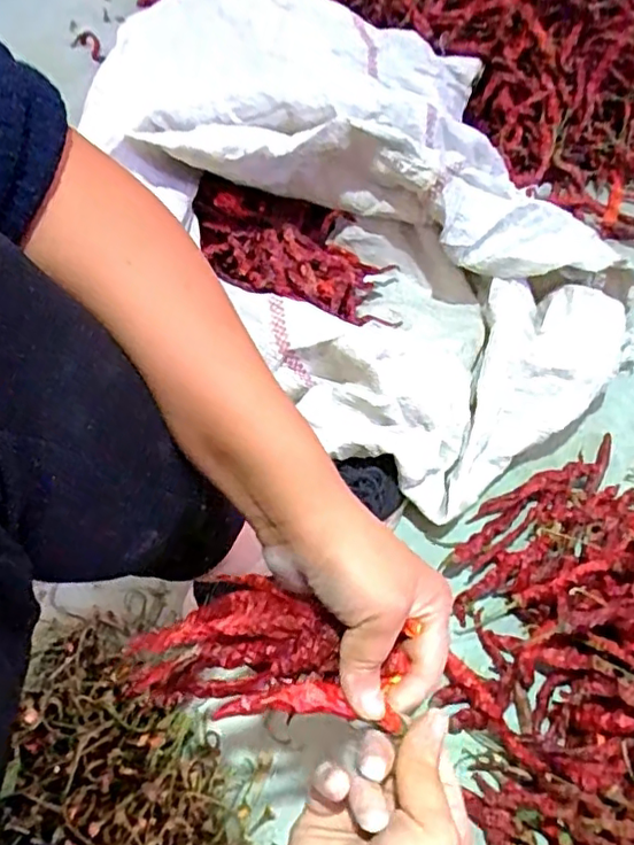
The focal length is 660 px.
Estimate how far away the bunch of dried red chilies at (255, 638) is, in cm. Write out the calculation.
Endpoints: (128, 647), (358, 716)
Actual size ≈ 11.5 cm
Size in the image = sqrt((358 - 128)^2 + (716 - 647)^2) = 240 px
Distance from the camera = focal length * actual size / size in the image = 660 * 11.5 / 240 = 31.6 cm
